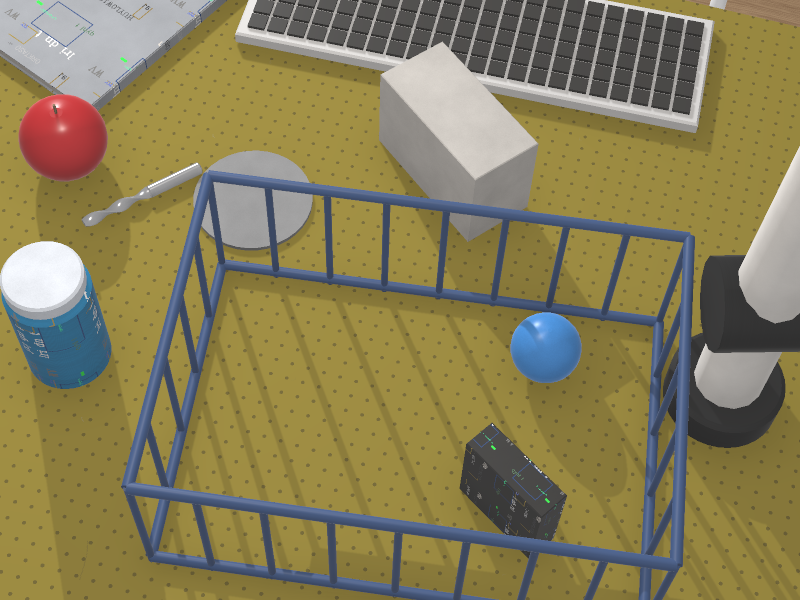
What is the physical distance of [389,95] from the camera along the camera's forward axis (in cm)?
119.8

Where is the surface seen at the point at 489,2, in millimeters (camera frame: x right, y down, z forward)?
(85, -282, 1336)

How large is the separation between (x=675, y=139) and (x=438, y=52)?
0.24 metres

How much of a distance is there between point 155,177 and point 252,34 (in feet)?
0.57

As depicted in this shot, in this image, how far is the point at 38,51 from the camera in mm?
1297

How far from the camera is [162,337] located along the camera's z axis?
100.4 cm

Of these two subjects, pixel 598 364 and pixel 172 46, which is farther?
pixel 172 46

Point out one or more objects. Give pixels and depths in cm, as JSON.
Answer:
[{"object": "jar", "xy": [55, 314], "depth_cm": 103.6}, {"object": "ball", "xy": [546, 347], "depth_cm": 110.3}]

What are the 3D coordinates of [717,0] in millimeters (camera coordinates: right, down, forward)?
(572, -540, 2543)

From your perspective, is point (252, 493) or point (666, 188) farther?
point (666, 188)

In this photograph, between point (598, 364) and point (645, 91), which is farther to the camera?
point (645, 91)

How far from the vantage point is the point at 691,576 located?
1065 mm

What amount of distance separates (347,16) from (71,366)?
44.0 centimetres

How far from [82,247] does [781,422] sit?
59.9 centimetres

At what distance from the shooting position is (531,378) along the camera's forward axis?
1123 mm

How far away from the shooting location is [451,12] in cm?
132.8

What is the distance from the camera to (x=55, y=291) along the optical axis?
1.03 meters

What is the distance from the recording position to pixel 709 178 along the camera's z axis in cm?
125.7
